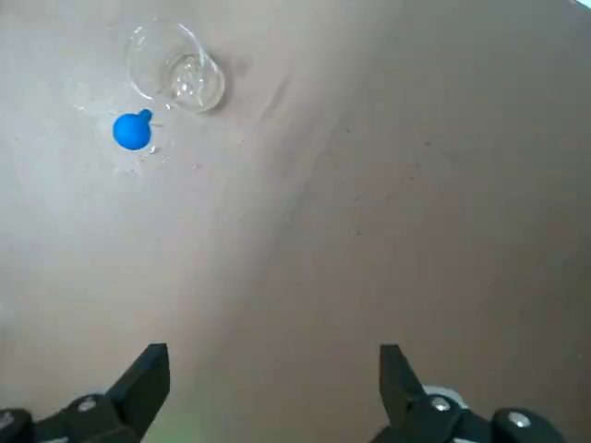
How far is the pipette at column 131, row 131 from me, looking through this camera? 33.6 centimeters
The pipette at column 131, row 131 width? 3.4 centimeters
